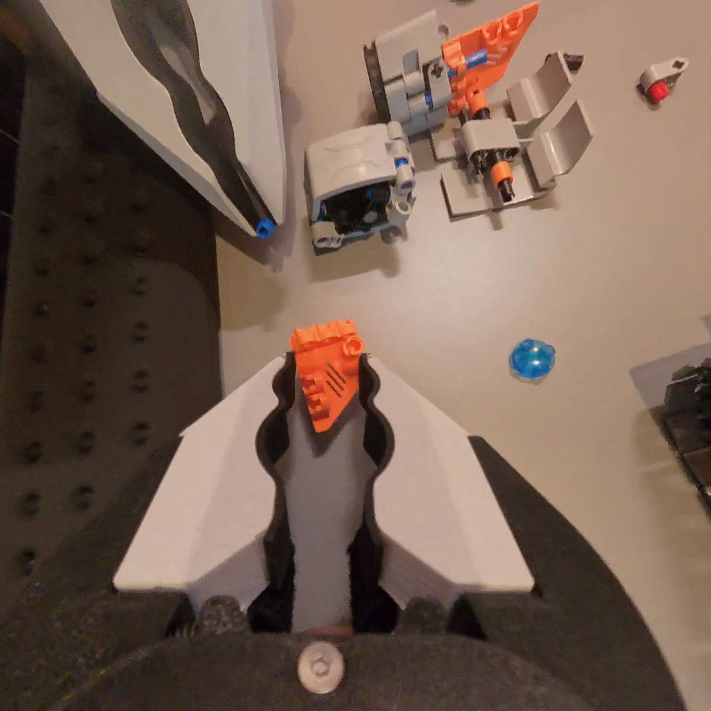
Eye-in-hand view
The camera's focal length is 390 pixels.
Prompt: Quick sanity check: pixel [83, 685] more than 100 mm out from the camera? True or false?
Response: false

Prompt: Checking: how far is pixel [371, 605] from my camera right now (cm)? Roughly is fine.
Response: about 14 cm

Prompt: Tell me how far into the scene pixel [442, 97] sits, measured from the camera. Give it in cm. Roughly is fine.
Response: about 18 cm

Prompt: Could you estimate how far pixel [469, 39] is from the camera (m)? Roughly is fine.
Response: about 0.19 m

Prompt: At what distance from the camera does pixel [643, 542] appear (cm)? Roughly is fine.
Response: about 14 cm

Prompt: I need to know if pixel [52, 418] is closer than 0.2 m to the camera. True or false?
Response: true

